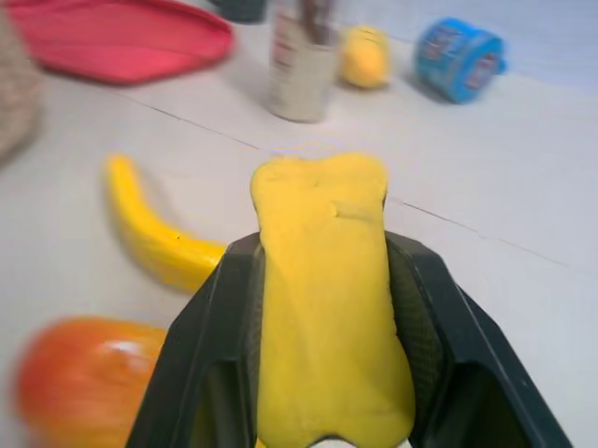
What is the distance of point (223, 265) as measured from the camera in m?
0.07

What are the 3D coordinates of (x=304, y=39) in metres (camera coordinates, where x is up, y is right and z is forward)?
(0.151, 0.008, 0.301)

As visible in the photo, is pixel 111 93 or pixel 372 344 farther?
pixel 111 93

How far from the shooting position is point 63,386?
0.14 m

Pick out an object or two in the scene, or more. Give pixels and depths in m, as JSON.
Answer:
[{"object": "flat yellow sponge", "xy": [328, 299], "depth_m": 0.078}]

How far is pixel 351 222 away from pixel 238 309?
0.04 metres

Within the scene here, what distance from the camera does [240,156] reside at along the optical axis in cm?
32.4

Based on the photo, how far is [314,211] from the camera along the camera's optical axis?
0.09 meters

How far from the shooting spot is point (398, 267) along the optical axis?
0.257ft

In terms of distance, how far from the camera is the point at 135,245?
22.1cm

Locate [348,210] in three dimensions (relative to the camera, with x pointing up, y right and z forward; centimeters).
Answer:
(0.3, 1.4, 9.3)

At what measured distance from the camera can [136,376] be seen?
14.2cm

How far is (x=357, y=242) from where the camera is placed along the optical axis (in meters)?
0.09

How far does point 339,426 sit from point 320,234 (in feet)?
0.13

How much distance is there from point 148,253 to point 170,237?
0.69 inches

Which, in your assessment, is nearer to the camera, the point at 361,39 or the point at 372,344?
the point at 372,344

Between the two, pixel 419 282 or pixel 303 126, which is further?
pixel 303 126

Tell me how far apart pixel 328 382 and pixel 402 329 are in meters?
0.02
